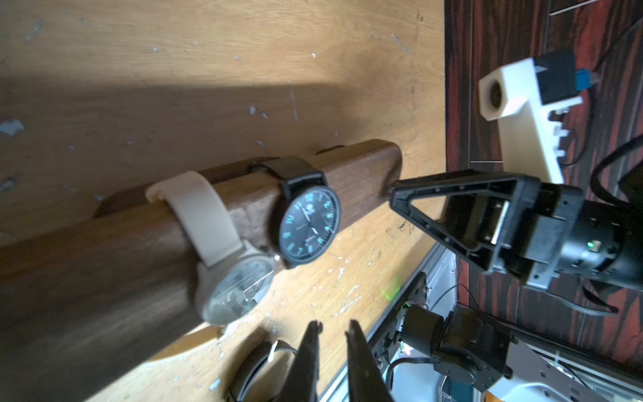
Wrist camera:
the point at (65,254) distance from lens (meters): 0.061
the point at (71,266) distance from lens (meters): 0.060
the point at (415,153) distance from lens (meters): 0.397
